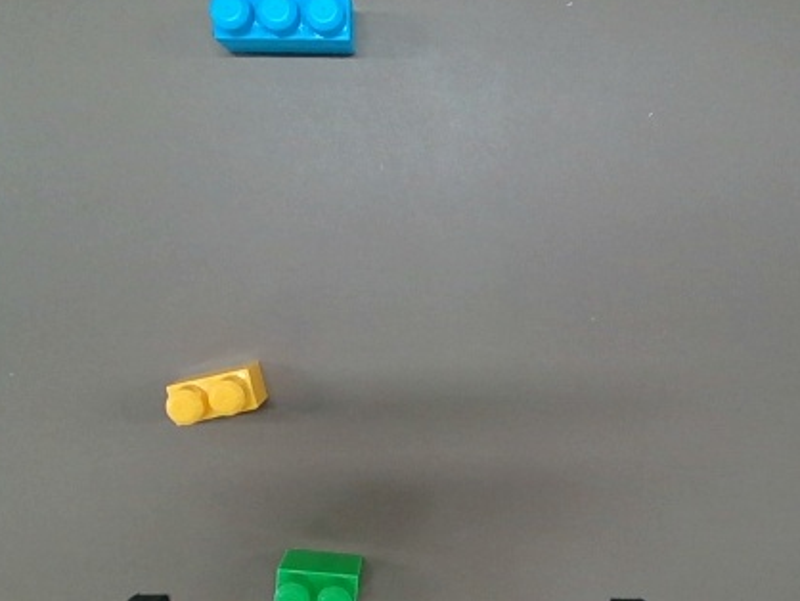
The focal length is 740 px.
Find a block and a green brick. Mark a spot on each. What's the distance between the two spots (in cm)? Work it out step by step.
Block: at (253, 22), depth ≈ 50.8 cm
Green brick: at (322, 580), depth ≈ 56.4 cm
Offset in the image plane ≈ 40.5 cm
Depth offset = 56.4 − 50.8 = 5.6 cm
Distance = √(offset in the image plane² + depth offset²) = √(40.5² + 5.6²) = 40.9 cm
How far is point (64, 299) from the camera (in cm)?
57.0
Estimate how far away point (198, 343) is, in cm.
57.8
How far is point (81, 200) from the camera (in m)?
0.560
